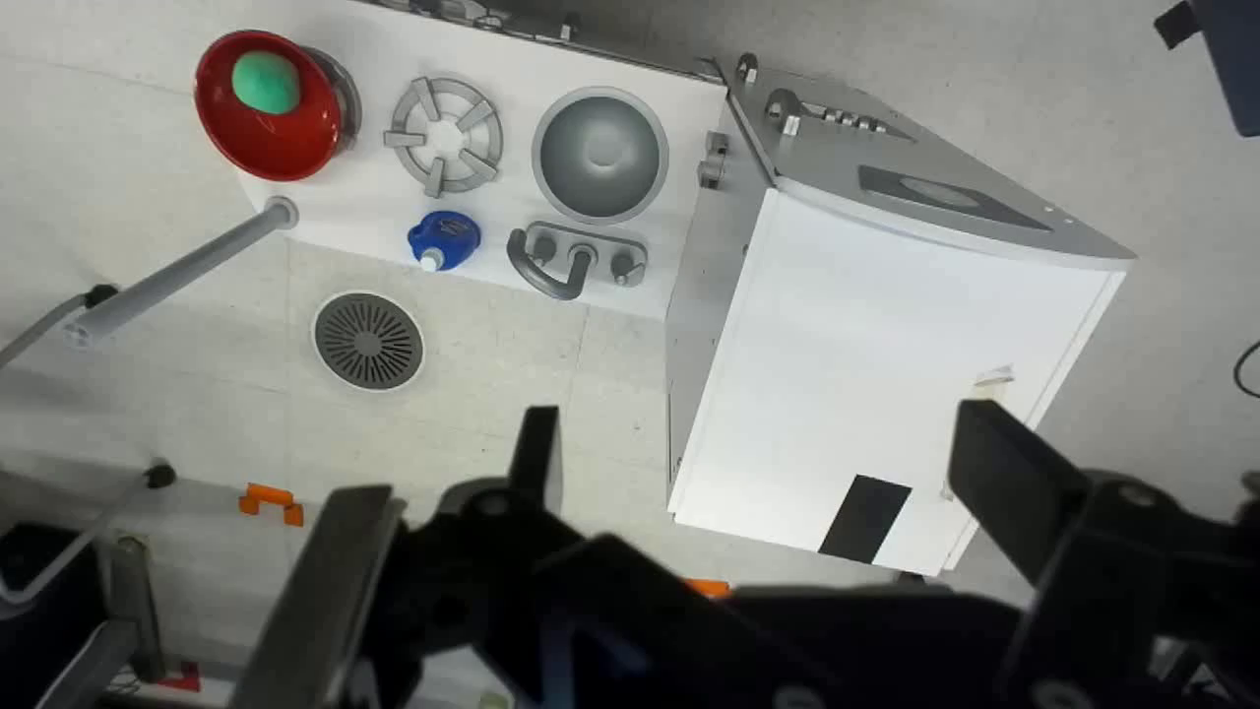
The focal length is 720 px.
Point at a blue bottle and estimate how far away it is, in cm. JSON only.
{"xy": [444, 239], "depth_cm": 82.0}
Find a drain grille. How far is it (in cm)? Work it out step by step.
Location: (369, 346)
Edges: (324, 306), (412, 376)
Size in pixels = √((412 − 324)² + (376 − 306)²) = 112 px
Actual size ≈ 22.3 cm
Distance = focal length × actual size ÷ size in pixels = 720 × 22.3 ÷ 112 = 143.4 cm
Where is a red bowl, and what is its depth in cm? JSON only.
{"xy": [278, 146], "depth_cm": 84.3}
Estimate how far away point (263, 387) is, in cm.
158.9
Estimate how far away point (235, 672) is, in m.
2.085
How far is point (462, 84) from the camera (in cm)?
82.0
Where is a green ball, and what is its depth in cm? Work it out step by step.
Location: (264, 72)
Edges: (265, 51), (265, 112)
Size in pixels = 112 − 51 = 61 px
Actual size ≈ 6.2 cm
Distance = focal length × actual size ÷ size in pixels = 720 × 6.2 ÷ 61 = 73.2 cm
